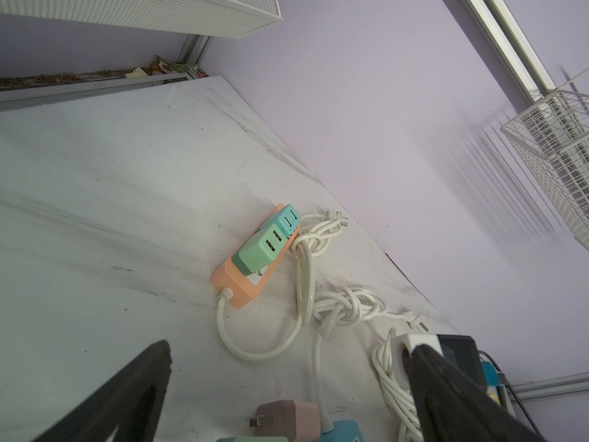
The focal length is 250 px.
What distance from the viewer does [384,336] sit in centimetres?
44.7

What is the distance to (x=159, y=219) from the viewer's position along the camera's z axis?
0.269 meters

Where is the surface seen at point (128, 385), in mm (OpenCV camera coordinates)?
(-48, 44, 72)

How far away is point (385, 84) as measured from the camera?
0.459 m

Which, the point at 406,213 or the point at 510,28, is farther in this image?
the point at 406,213

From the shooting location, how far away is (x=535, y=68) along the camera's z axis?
37.8cm

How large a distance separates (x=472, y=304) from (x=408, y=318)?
0.255 m

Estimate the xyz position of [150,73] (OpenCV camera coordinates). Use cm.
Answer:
(-25.9, -24.9, 44.2)

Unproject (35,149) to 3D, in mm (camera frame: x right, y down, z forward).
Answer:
(-234, -60, 222)

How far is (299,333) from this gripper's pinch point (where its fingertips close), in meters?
0.237

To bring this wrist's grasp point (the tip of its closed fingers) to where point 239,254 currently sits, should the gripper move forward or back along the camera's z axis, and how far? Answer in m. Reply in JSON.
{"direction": "forward", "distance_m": 0.158}

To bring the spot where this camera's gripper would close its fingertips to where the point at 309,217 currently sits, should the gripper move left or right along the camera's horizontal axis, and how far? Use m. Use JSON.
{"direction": "right", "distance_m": 0.027}

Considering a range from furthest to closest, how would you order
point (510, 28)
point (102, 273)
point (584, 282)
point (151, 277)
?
point (584, 282) → point (510, 28) → point (151, 277) → point (102, 273)

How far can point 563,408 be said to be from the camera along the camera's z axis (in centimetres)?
66.0

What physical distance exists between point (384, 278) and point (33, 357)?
0.549m

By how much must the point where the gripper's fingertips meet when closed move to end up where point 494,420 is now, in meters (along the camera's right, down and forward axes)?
(0.051, -0.002, -0.033)

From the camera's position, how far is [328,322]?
0.339 m

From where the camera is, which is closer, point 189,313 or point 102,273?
point 102,273

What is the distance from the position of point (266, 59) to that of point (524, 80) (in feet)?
1.452

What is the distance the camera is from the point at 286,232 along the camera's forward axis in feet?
0.927

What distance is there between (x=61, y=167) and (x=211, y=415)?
249 millimetres

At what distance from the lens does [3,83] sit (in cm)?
25.9

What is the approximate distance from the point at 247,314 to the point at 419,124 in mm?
445

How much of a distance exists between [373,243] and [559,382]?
2.099 feet

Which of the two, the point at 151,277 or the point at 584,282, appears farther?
the point at 584,282

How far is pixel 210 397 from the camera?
8.51 inches

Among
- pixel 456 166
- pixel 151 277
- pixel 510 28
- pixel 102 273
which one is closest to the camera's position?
pixel 102 273
